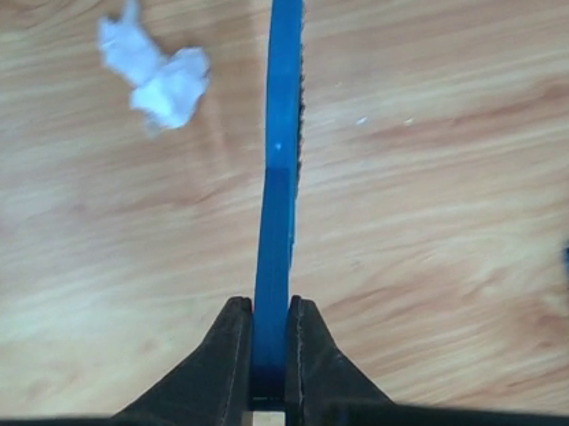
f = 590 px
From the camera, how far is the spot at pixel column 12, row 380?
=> around 32.9 centimetres
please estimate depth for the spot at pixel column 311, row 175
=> around 32.1 centimetres
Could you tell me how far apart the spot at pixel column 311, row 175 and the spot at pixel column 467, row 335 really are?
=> around 14.6 centimetres
